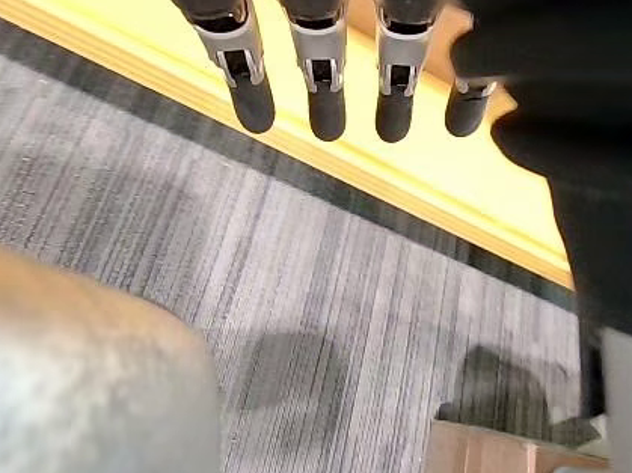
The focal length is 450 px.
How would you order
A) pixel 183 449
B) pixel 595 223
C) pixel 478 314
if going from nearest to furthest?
pixel 595 223, pixel 183 449, pixel 478 314

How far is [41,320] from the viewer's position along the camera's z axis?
9.3cm

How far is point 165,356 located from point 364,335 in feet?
1.81

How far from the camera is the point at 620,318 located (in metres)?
0.06

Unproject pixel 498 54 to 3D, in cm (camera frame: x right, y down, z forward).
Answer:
(2.5, -2.5, 5.9)

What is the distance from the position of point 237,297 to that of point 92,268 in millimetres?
156

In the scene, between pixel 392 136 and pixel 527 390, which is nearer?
pixel 392 136

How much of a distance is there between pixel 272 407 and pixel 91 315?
513 mm

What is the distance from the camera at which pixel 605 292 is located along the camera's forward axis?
6.2 cm

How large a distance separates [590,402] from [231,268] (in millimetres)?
525

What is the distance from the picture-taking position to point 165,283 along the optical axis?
0.55 m

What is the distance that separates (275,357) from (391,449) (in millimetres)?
212

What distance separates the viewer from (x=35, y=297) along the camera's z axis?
9.6cm

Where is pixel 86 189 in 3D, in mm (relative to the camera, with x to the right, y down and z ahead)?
(-246, -53, 532)

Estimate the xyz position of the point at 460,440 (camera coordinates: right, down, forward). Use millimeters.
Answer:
(206, 288, 648)

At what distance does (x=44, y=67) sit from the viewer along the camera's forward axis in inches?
20.96

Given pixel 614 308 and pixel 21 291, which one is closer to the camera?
pixel 614 308

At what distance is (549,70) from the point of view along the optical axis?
0.05 m

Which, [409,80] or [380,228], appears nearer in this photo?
[409,80]

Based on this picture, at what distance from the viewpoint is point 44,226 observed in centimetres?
51.2

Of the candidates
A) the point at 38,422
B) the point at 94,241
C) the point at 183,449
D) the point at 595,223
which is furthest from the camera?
the point at 94,241

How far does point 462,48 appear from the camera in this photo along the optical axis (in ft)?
0.22

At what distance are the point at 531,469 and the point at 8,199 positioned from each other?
64.6 centimetres
